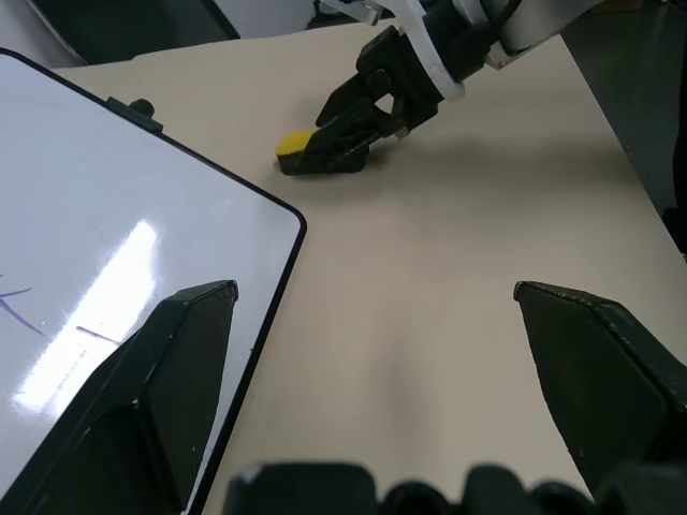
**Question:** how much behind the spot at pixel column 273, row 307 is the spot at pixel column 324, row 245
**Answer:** around 4.9 cm

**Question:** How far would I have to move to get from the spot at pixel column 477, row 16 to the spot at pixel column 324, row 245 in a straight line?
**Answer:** around 16.6 cm

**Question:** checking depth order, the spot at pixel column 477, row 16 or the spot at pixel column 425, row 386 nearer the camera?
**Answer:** the spot at pixel column 425, row 386

